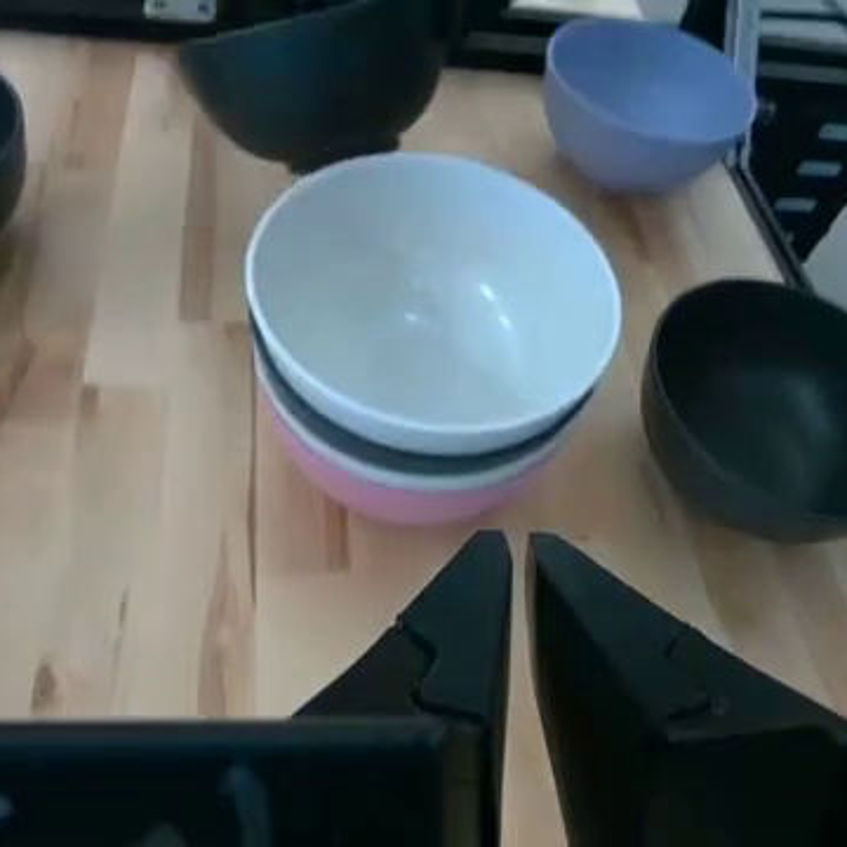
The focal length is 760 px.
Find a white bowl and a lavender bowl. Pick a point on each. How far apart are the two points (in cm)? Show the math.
White bowl: pixel (434, 292), depth ~ 36.6 cm
Lavender bowl: pixel (648, 95), depth ~ 57.7 cm
Difference across the image ~ 24.7 cm
Depth difference = 57.7 - 36.6 = 21.1 cm
Total distance = sqrt(difference across the image**2 + depth difference**2) = sqrt(24.7**2 + 21.1**2) = 32.5 cm
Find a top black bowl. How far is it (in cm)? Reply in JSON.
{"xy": [314, 83], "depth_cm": 35.0}
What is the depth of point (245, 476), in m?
0.378
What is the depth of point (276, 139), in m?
0.373
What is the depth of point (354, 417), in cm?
27.2
